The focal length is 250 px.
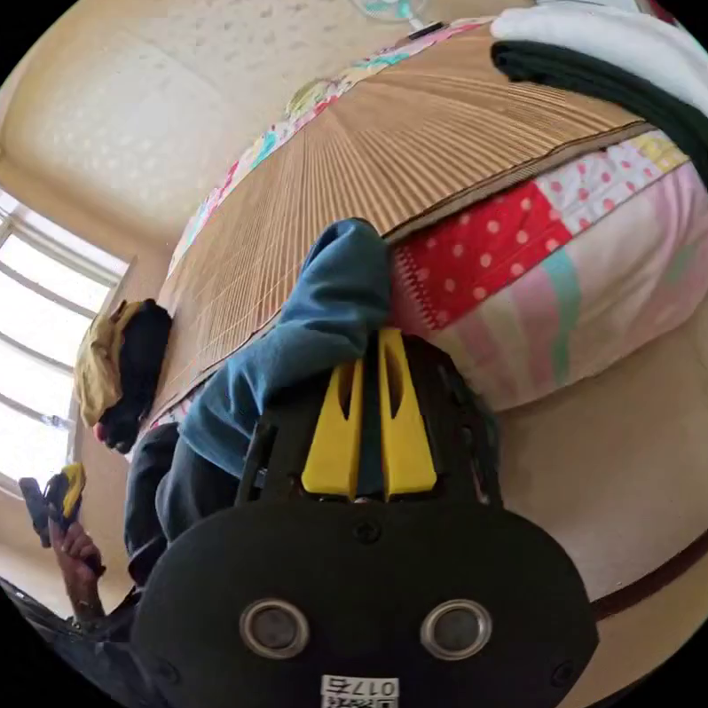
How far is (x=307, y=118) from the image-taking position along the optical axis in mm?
511

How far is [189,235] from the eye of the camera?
100.4 centimetres

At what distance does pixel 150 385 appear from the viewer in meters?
0.496

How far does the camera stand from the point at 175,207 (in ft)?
4.209

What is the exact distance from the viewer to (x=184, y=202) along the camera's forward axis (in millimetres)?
1277

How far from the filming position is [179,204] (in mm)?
1278

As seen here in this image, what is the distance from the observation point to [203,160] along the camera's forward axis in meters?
1.069

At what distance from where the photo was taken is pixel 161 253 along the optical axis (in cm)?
150.1
